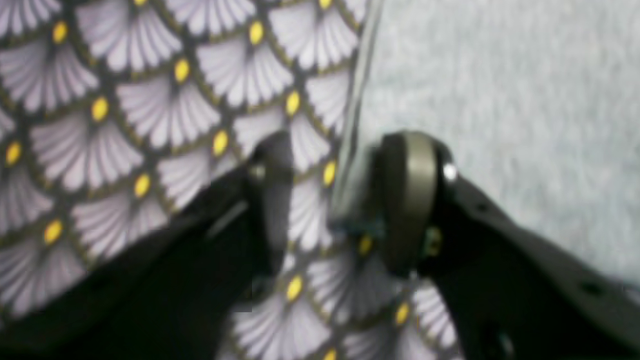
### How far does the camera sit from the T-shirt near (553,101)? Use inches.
4.8 in

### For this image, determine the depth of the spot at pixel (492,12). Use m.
0.123 m

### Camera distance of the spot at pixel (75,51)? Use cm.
11.4 cm

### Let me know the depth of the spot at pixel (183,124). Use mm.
114 mm

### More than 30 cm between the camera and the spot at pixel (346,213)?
No

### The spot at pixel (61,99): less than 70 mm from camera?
No

